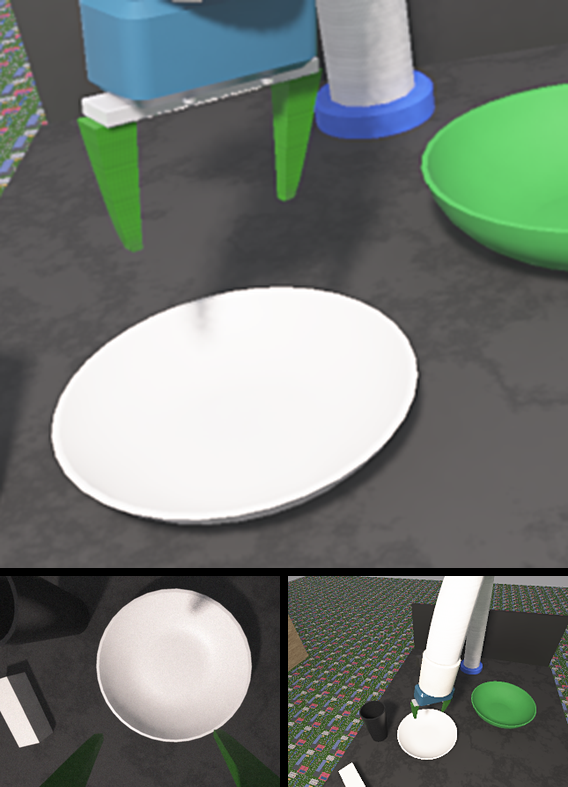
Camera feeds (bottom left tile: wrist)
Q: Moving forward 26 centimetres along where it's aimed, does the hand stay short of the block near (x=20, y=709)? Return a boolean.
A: False
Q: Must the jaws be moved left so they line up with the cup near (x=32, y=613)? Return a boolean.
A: True
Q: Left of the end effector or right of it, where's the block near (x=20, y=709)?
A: Hmm, left.
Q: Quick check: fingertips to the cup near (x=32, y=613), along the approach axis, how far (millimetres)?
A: The cup near (x=32, y=613) is 42 millimetres ahead.
